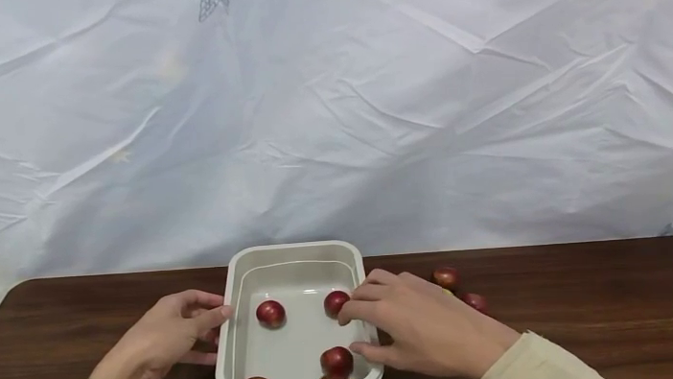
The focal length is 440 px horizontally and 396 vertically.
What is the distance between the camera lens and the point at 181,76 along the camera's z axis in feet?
1.391

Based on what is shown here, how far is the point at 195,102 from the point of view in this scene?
1.522 feet

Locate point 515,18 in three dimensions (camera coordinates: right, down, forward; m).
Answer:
(0.147, -0.154, 0.398)

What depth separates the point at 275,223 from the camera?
579 mm

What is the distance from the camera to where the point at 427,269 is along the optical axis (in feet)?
1.903

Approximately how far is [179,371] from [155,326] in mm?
125

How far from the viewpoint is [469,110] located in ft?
1.530

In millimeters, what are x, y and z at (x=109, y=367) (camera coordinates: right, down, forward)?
(-189, 163, 344)

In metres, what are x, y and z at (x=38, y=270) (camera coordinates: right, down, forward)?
(-0.423, 0.126, 0.602)

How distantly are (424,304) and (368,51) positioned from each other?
26.2cm

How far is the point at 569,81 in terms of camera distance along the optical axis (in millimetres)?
466

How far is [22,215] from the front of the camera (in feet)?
1.733

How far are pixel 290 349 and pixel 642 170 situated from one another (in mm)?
453

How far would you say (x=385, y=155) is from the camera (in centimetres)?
49.7

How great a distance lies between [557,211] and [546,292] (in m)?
0.115

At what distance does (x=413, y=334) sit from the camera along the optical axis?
34.8 centimetres
